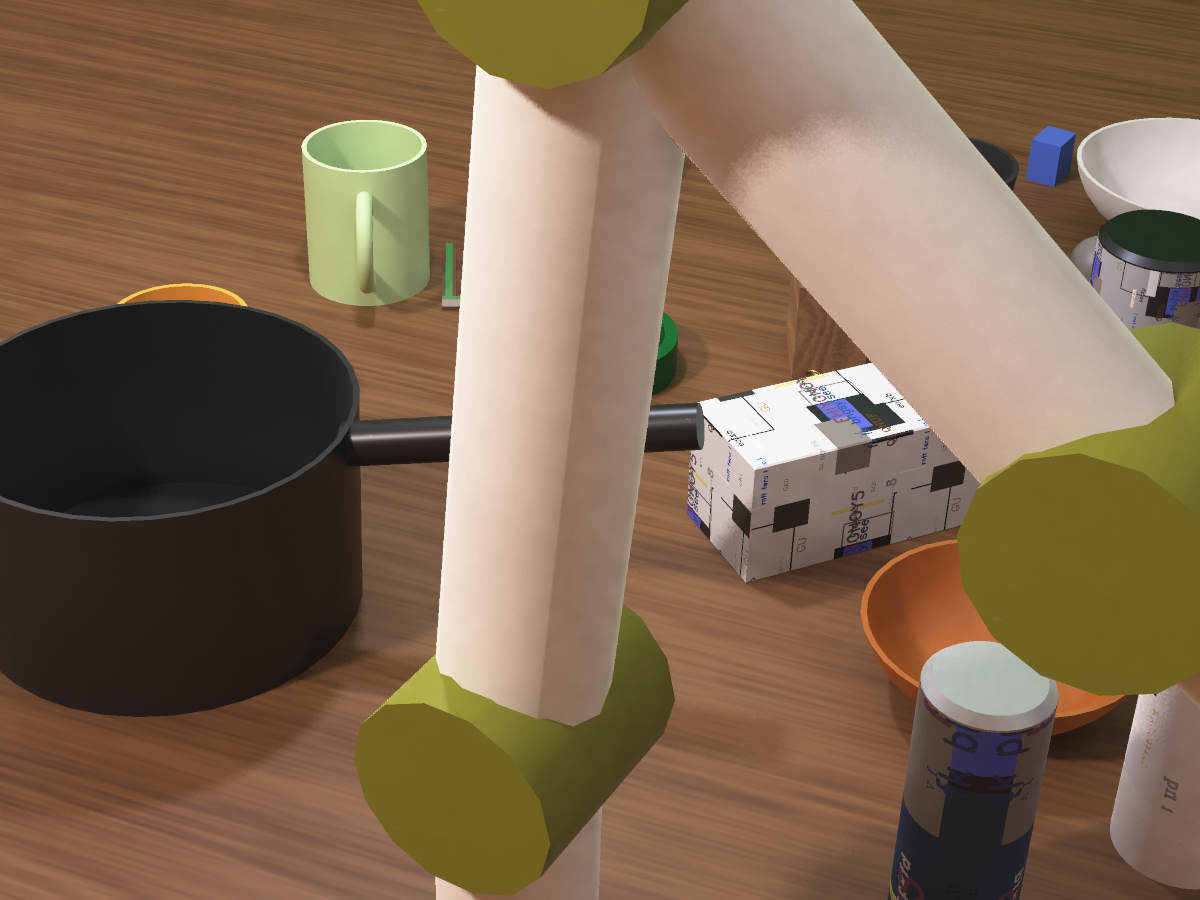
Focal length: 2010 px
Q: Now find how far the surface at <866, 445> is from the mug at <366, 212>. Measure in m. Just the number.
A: 0.365
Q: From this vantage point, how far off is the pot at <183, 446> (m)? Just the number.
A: 1.090
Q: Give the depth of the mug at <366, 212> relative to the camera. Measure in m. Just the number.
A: 1.218
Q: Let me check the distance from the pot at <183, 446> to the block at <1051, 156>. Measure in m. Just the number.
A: 0.687
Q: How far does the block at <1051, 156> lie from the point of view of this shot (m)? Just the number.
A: 1.443
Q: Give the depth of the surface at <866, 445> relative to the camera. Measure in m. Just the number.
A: 1.031
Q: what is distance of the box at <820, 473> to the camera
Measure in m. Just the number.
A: 1.027
